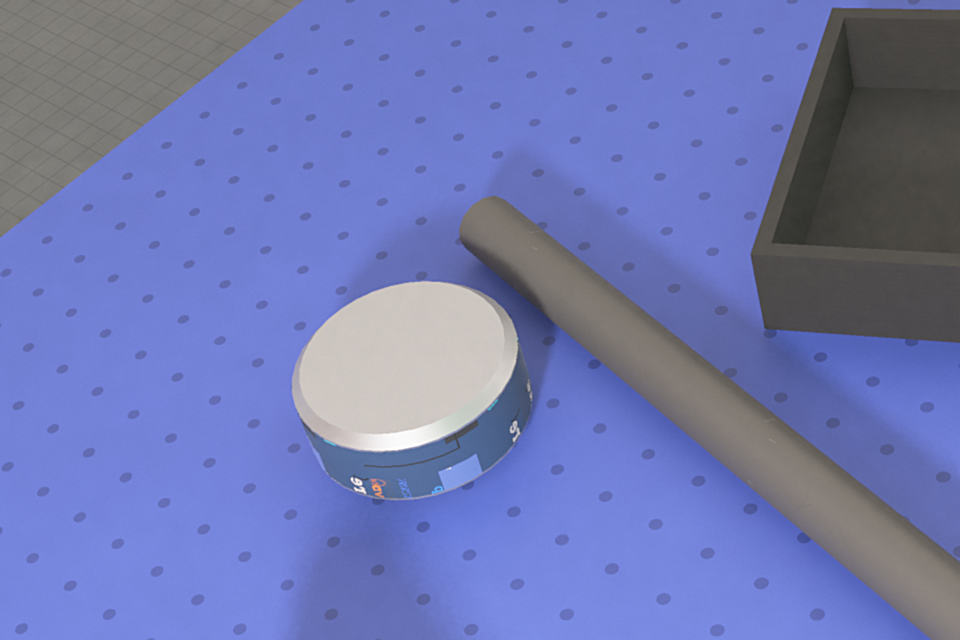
Say the depth of the can at (413,390). No need to be exact.
80 cm

If I'm looking through this camera, how far away is the spot at (741,75)? No need to be exact.
94 cm

What is the distance between the camera and the spot at (771,470)? No need to be exact.
75 cm

How far away does the spot at (683,190) sit from the point where this was shot? No need to be exact.
90 cm

So is the spot at (750,532) further from the camera than 50 cm, would you say? True or false?
true

Does the spot at (654,389) fall at a range of less than 100 cm from the camera? True or false?
true

Please tell me the depth of the spot at (847,135) as seen from the camera. No need to be exact.
90 cm

In this picture, how far from the camera is the spot at (956,213)? No need to be exact.
85 cm

